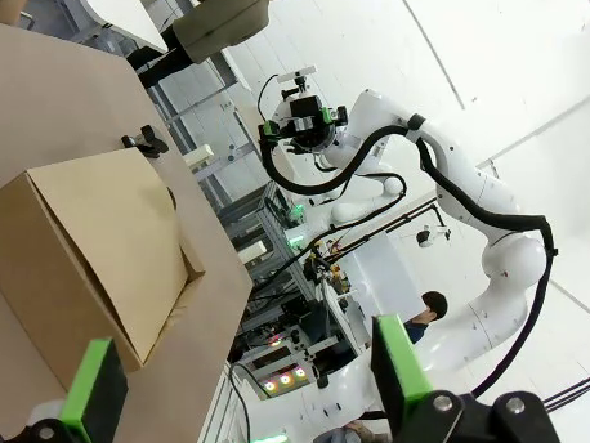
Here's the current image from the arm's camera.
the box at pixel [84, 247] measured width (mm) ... 176
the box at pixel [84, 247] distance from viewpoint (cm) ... 35.7
